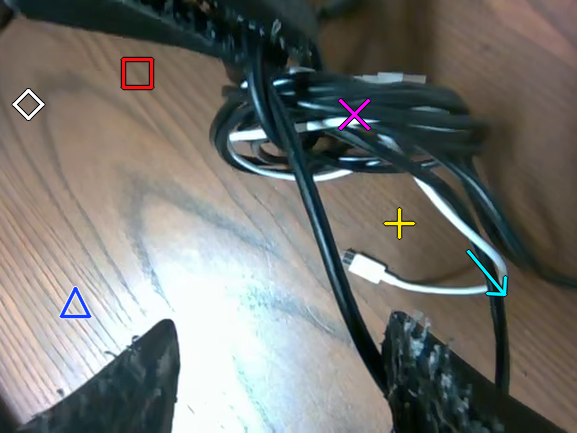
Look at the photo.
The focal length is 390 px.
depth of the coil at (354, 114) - 12.6 centimetres
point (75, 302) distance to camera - 25.1 centimetres
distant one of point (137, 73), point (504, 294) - point (137, 73)
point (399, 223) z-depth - 21.6 centimetres
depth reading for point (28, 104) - 27.8 centimetres
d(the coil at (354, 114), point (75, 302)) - 22.3 centimetres
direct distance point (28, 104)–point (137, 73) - 9.2 centimetres
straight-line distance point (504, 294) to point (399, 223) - 6.2 centimetres
